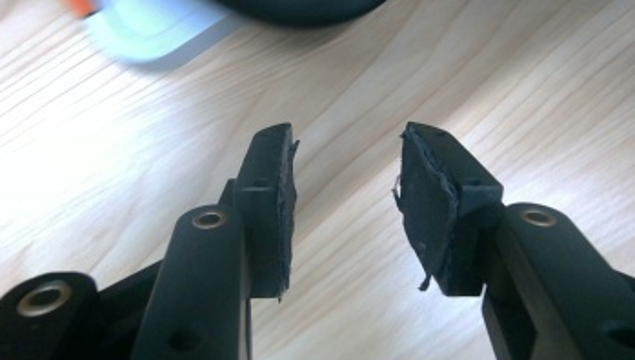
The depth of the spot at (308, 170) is 0.155 metres.
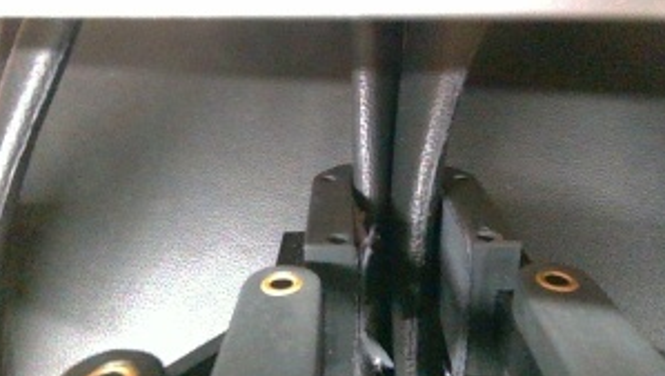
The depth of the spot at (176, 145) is 0.142 metres.
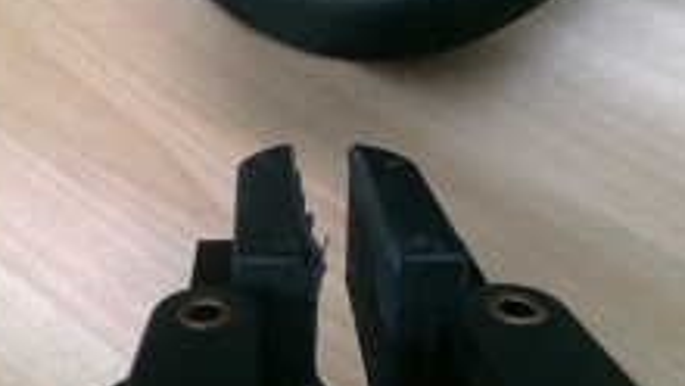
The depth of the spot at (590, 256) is 0.147 metres.
